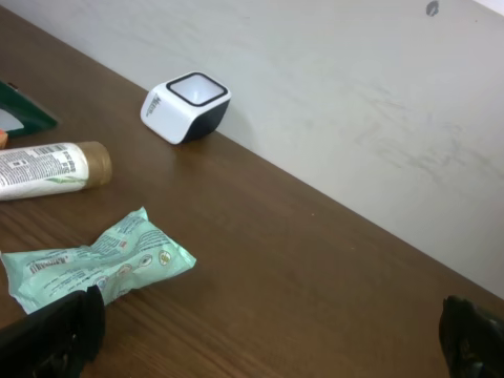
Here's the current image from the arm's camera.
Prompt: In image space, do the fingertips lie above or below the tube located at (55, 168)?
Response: below

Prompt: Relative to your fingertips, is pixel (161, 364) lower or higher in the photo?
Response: lower

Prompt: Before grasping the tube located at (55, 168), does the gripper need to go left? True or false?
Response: true

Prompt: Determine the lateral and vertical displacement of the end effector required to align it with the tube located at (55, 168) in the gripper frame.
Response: left: 18.8 cm, down: 3.9 cm

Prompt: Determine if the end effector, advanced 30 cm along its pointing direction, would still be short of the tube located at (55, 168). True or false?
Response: false

